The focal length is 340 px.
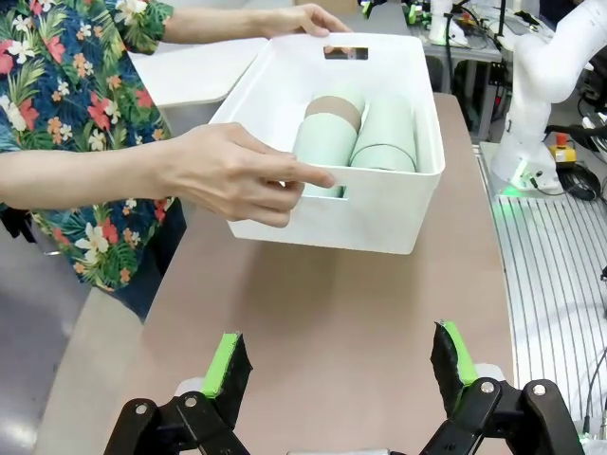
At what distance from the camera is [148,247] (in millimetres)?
745

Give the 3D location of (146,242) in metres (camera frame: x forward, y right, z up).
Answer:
(0.711, -0.353, -0.018)

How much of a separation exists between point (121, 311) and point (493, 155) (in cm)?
184.0

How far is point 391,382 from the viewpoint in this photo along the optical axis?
0.442 m

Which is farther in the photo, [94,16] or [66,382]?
[66,382]

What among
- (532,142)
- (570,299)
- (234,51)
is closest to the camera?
(570,299)

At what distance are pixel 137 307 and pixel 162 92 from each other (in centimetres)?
86.4

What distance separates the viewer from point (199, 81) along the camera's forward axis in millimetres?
1215

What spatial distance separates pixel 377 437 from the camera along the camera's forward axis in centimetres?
39.4

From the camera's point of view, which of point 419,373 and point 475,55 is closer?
point 419,373

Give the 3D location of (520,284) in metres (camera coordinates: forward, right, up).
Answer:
(0.657, 0.478, -0.113)

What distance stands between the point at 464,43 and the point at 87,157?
78.10 inches

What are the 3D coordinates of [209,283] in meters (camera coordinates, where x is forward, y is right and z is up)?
(0.584, -0.169, -0.087)

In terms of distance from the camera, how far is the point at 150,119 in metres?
0.668

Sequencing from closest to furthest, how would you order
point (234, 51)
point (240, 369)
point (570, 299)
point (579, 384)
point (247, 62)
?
point (240, 369) → point (579, 384) → point (570, 299) → point (247, 62) → point (234, 51)

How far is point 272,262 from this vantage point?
1.969 ft

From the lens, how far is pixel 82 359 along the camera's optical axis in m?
1.460

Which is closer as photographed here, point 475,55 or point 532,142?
point 532,142

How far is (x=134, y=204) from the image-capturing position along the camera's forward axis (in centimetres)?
65.9

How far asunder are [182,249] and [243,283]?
6.23 inches

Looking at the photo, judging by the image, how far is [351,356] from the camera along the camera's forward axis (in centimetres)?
47.4

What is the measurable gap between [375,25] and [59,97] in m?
1.870

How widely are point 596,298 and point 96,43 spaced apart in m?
1.188
